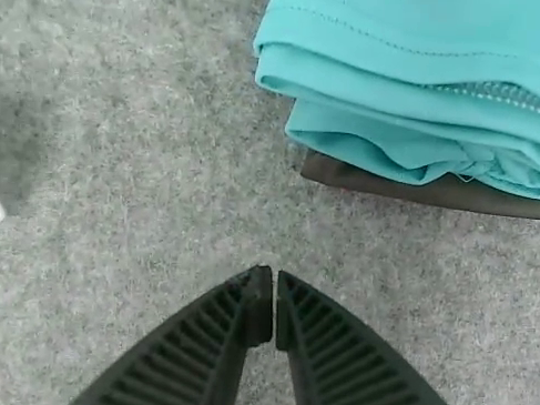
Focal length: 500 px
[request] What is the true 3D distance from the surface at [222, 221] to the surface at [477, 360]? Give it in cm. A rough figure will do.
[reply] Approx. 13 cm.
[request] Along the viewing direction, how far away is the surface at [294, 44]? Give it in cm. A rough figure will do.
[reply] Approx. 15 cm.
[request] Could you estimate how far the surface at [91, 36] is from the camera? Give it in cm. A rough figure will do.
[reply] Approx. 21 cm.
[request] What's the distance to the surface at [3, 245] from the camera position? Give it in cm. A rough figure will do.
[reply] Approx. 21 cm.
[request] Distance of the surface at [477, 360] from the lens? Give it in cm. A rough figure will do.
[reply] Approx. 21 cm.
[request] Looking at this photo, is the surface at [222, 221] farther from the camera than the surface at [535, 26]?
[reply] Yes.
